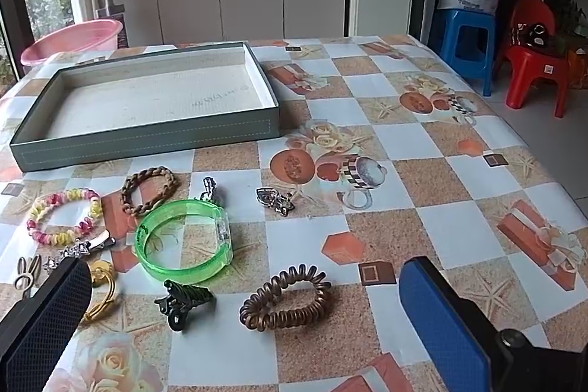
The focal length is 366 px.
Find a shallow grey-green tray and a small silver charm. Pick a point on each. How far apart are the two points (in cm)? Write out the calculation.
Shallow grey-green tray: pixel (147, 139), depth ≈ 35.3 cm
Small silver charm: pixel (274, 198), depth ≈ 29.9 cm
Gap in the image plane ≈ 13.1 cm
Depth gap = 35.3 - 29.9 = 5.4 cm
Straight-line distance = √(gap in the image plane² + depth gap²) = √(13.1² + 5.4²) = 14.2 cm
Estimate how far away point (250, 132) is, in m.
0.369
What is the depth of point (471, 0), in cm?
134.7
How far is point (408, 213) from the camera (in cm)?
27.9
